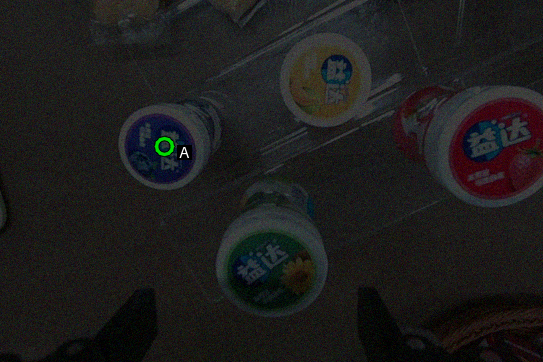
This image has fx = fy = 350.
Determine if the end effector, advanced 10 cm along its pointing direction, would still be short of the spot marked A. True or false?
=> False
